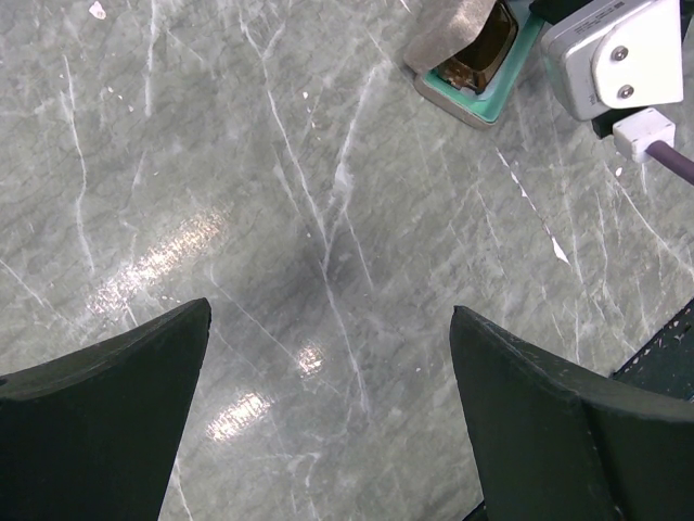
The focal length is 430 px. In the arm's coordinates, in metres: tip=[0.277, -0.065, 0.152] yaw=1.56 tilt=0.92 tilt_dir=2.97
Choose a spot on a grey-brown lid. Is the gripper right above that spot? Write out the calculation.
Grey-brown lid: at (449, 24)
Going straight down, the gripper lands at: (293, 293)
Offset right in the image ≈ 0.079 m
Offset up in the image ≈ 0.156 m
Image right, in the arm's axes = (cos(yaw), sin(yaw)) = (cos(1.56), sin(1.56)) = (0.011, 1.000)
Image up, in the arm's axes = (-sin(yaw), cos(yaw)) = (-1.000, 0.011)
Move = offset right * image right + offset up * image up = 0.079 * (0.011, 1.000) + 0.156 * (-1.000, 0.011) = (-0.155, 0.081) m
Goal = tip + move = (0.277, -0.065) + (-0.155, 0.081) = (0.122, 0.016) m
Length of the move = sqrt((-0.155)^2 + 0.081^2) = 0.175 m
Lined up (within 0.02 m)? 0.175 >= 0.02, so no
